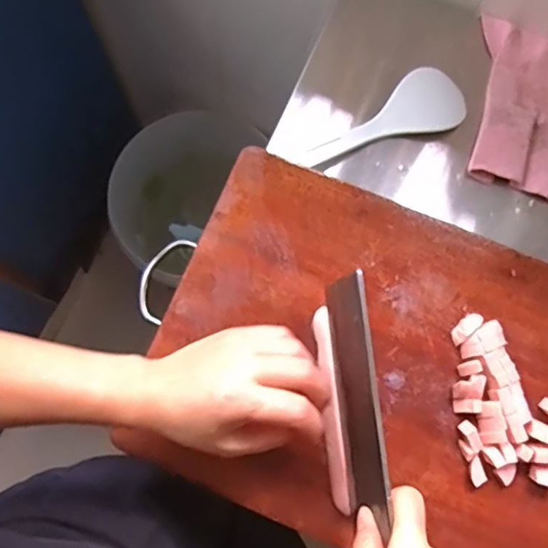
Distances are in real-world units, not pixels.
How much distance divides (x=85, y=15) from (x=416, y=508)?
2.448 ft

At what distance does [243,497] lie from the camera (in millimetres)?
442

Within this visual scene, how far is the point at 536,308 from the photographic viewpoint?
1.555ft

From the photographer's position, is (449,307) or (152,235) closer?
(449,307)

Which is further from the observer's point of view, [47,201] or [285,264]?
[47,201]

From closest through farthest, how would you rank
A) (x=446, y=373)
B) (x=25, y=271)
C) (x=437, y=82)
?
1. (x=446, y=373)
2. (x=437, y=82)
3. (x=25, y=271)

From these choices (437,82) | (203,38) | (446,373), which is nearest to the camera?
(446,373)

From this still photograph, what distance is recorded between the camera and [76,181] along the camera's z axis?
94.8 centimetres

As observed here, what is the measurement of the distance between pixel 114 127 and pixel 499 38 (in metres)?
0.614

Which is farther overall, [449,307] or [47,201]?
[47,201]

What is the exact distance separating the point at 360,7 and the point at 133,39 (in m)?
0.339

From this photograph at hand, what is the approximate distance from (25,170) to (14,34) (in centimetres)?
21.9

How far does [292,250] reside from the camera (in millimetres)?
484

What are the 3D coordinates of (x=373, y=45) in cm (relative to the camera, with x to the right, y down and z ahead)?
(15.3, -35.3, 87.3)

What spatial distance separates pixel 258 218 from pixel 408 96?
18.3 cm

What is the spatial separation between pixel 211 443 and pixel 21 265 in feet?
2.513

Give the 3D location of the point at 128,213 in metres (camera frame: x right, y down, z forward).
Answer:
(-0.274, -0.113, 1.062)

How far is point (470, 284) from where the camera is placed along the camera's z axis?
0.478 m

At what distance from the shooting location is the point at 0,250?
3.080ft

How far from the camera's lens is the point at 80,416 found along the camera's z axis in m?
0.363

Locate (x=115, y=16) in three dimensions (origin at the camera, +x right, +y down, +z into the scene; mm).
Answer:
(-227, -367, 803)

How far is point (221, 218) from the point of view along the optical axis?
0.486 metres

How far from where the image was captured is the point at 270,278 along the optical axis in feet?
1.569
